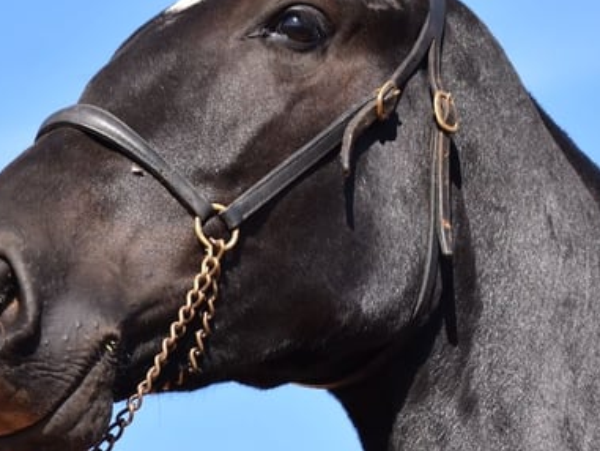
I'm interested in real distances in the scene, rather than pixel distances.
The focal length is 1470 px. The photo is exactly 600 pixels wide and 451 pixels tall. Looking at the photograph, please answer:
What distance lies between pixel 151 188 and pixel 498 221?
1.35 meters

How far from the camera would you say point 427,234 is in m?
5.38

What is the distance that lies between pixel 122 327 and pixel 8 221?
0.50 meters

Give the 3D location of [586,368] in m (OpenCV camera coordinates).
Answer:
(1.04, 0.52, 5.30)

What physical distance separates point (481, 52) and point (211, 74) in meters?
1.19

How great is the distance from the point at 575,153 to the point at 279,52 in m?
1.33

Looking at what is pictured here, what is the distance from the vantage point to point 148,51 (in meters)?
5.28

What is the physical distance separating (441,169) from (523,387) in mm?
844

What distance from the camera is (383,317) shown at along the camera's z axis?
529cm

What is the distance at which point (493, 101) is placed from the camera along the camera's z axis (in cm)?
567

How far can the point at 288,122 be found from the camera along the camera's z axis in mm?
5249

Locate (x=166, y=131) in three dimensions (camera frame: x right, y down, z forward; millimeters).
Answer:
(-461, -324, 5074)

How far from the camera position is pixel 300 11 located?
17.6ft

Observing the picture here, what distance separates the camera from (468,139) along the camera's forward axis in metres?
5.57

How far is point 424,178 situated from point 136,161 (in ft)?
3.64

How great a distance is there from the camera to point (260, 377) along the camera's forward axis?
536 cm

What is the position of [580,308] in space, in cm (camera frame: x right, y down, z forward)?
(103, 31, 539)

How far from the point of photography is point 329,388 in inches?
223
